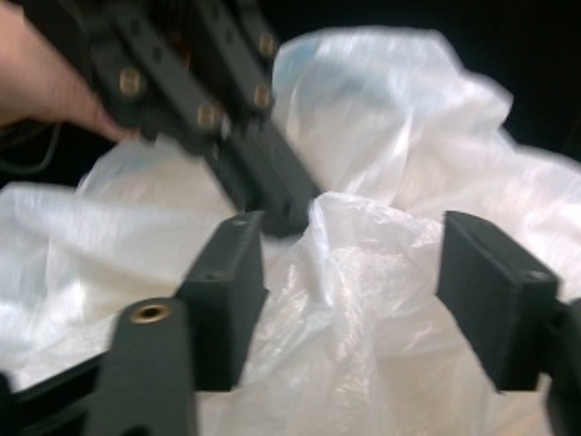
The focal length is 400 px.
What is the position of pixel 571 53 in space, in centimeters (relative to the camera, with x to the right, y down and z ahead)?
(86.1, -50.5, 113.9)

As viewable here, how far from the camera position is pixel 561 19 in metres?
1.104

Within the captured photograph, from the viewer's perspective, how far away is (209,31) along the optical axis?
0.463 ft

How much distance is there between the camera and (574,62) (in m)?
1.143

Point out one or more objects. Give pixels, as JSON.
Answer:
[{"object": "bag", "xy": [364, 264]}]

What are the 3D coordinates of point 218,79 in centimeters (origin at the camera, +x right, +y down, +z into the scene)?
(-2.7, -5.2, 15.1)

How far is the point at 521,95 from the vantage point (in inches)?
52.80

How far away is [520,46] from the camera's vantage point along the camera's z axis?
1.240m

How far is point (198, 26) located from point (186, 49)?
0.045 feet

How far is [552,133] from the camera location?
4.377 feet

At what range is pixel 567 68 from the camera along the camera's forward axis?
1.167 meters

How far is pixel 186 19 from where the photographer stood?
0.146m
